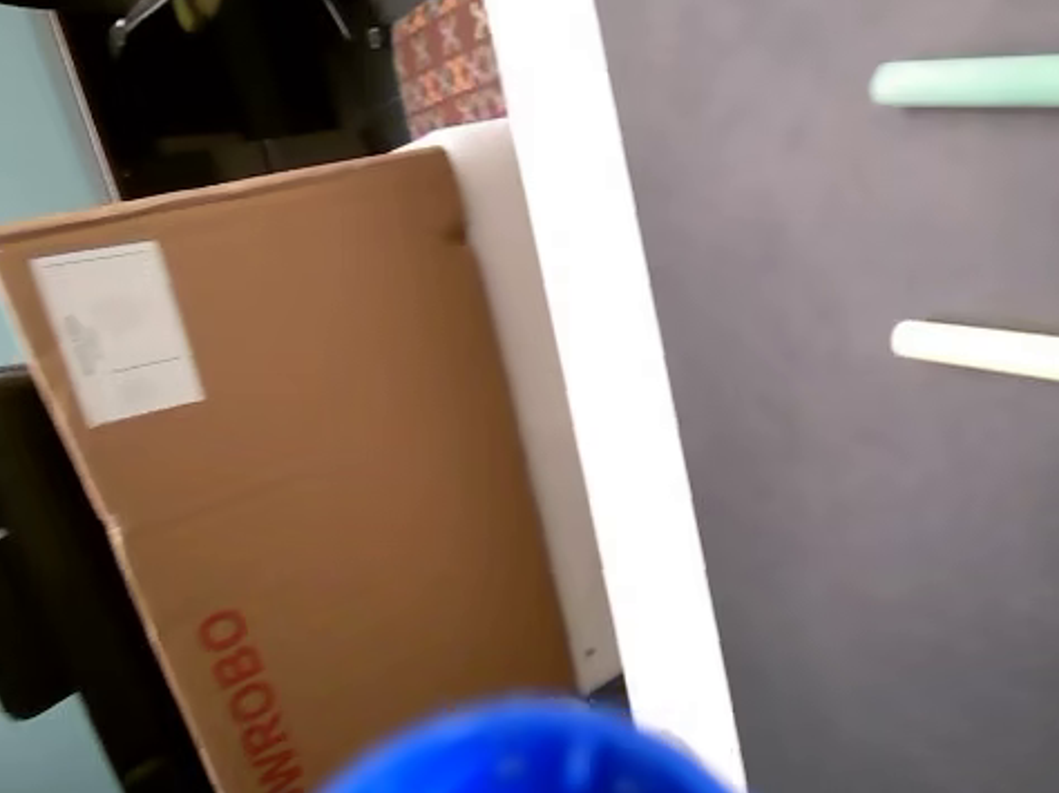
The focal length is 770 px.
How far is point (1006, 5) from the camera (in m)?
0.16
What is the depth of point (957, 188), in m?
0.18
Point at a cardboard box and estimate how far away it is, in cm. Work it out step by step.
Pixel: (302, 528)
Edge pixels: (204, 191), (437, 707)
Size in the image = sqrt((437 - 204)^2 + (707 - 191)^2) = 566 px
Actual size: about 32.6 cm
Distance from the camera = focal length * actual size / size in the image = 770 * 32.6 / 566 = 44.3 cm
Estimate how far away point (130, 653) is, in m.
0.41
